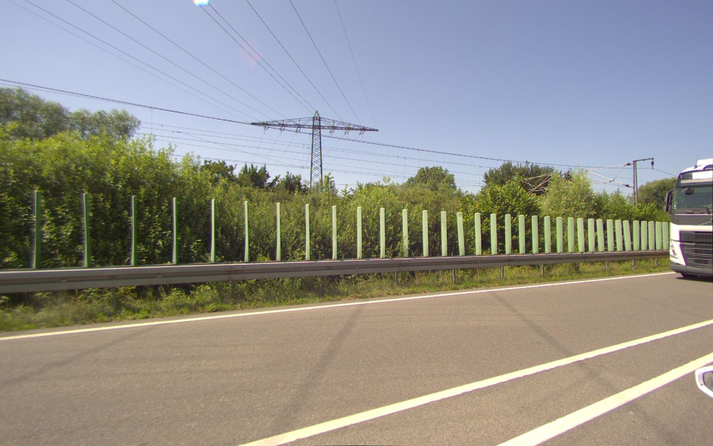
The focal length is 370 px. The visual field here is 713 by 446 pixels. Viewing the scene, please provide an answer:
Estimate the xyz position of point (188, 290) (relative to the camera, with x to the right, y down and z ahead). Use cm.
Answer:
(-405, 146, 865)

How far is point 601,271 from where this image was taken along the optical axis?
12.9 m

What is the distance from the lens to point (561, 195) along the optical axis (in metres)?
19.0

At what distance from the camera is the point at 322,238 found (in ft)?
34.6

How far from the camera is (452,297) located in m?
7.73

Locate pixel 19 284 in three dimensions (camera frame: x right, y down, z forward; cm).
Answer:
(-510, 85, 550)

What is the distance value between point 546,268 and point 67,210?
13.8 metres

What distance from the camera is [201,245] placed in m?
9.40

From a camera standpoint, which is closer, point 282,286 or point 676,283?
point 282,286

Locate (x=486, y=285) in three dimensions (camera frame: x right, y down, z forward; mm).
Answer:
(3289, 1493, 9432)

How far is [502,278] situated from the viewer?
33.5 feet

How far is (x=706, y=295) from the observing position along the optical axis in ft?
27.8

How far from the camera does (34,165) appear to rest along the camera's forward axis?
762 cm

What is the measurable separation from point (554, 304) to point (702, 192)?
1106cm

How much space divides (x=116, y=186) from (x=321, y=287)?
5284 mm

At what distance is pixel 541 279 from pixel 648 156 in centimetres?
3173

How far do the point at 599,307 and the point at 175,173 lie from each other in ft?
33.1

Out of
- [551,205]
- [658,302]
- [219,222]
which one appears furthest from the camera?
[551,205]

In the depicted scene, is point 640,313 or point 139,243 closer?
point 640,313

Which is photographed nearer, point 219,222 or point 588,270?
point 219,222

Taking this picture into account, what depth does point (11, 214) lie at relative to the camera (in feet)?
24.3

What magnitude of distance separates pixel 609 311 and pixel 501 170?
63318 millimetres

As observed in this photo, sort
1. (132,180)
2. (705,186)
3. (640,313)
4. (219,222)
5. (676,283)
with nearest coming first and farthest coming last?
1. (640,313)
2. (132,180)
3. (219,222)
4. (676,283)
5. (705,186)
